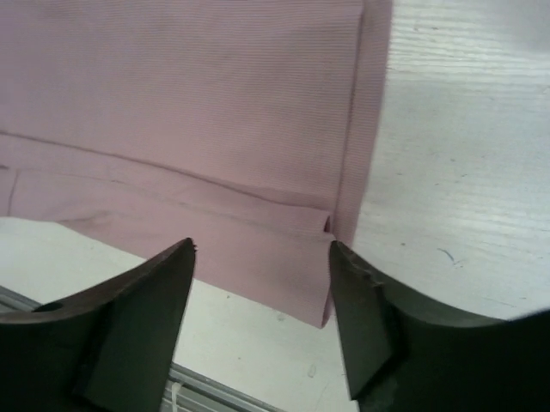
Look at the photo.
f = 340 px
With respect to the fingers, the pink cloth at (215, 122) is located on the left.
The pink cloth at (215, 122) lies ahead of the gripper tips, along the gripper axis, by 12cm.
